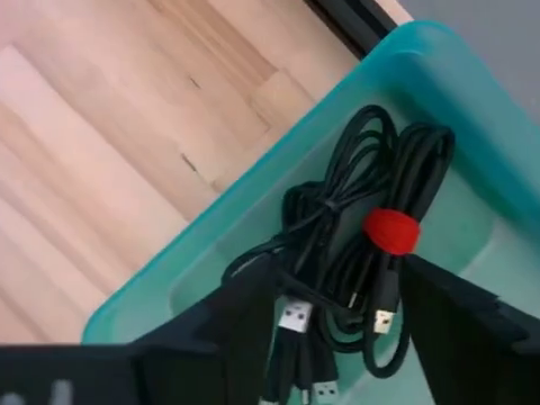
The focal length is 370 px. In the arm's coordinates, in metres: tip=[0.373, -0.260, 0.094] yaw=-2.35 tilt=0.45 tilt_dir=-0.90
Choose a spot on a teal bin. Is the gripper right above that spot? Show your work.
Teal bin: at (519, 225)
Where the gripper would land: (324, 256)
Error right in the picture ≈ 0.122 m
Error up in the picture ≈ 0.015 m
Picture right, in the arm's axes = (cos(yaw), sin(yaw)) = (cos(-2.35), sin(-2.35)) = (-0.703, -0.711)
Picture up, in the arm's axes = (-sin(yaw), cos(yaw)) = (0.711, -0.703)
Move = error right * picture right + error up * picture up = 0.122 * (-0.703, -0.711) + 0.015 * (0.711, -0.703) = (-0.075, -0.097) m
Target = tip + move = (0.373, -0.260) + (-0.075, -0.097) = (0.298, -0.357) m
Distance to move = sqrt((-0.075)^2 + (-0.097)^2) = 0.123 m
Lined up (within 0.02 m)? 0.123 >= 0.02, so no
